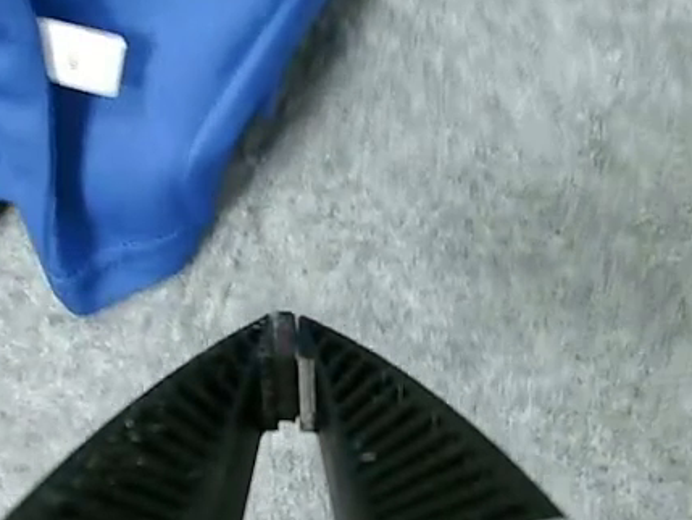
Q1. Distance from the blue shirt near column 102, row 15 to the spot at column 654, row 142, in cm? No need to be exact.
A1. about 15 centimeters

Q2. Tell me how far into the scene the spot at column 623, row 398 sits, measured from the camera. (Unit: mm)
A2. about 210 millimeters

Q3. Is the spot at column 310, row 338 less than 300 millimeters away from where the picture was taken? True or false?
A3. true

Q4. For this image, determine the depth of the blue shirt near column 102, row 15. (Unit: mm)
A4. about 161 millimeters

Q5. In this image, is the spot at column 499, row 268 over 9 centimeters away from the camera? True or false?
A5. true

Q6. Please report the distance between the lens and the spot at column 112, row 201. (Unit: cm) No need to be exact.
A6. about 18 centimeters

